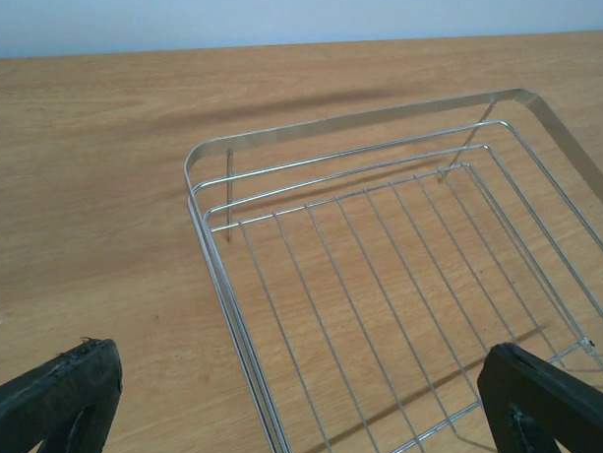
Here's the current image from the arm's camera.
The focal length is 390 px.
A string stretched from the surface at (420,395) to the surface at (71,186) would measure 327 mm.
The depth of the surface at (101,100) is 352 mm.
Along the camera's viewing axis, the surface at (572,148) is 317 mm out.
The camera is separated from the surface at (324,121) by 259 mm.
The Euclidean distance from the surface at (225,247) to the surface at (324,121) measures 132 mm.
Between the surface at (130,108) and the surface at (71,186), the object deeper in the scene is the surface at (130,108).
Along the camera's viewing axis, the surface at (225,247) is 319 mm out.
